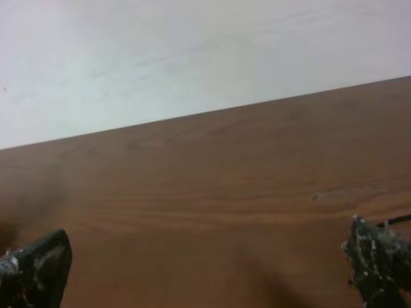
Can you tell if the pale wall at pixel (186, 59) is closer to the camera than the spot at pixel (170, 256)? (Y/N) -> N
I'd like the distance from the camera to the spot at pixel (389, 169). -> 34 centimetres
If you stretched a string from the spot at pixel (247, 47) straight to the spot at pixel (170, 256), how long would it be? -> 41 centimetres
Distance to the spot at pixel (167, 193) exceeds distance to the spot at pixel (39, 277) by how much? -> 34 centimetres
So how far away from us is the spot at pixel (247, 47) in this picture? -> 54 centimetres
